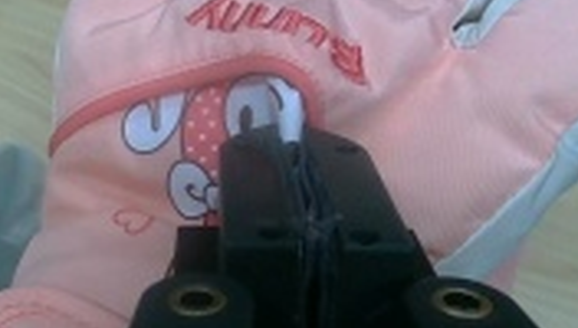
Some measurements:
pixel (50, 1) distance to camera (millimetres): 360
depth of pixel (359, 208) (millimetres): 85
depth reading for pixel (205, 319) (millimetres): 68
